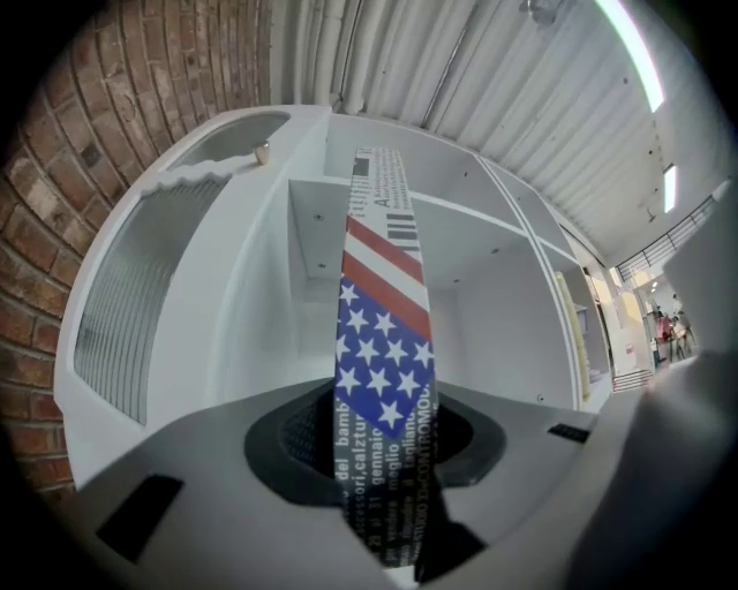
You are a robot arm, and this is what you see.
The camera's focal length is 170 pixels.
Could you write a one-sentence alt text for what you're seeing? A fisheye view of a tall, narrow object with a stars-and-stripes design and printed text, in front of white shelving beside a brick wall.
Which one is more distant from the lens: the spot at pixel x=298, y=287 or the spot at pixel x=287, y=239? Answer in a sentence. The spot at pixel x=298, y=287 is the farther one.
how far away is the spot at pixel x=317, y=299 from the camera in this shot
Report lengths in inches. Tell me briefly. 14 in or so.
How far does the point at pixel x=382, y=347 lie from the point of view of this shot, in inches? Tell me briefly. About 3 in from the camera.
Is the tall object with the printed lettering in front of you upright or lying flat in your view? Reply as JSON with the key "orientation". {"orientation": "upright"}
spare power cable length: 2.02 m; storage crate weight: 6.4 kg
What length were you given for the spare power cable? 2.02 m
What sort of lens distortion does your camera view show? Strong fisheye distortion
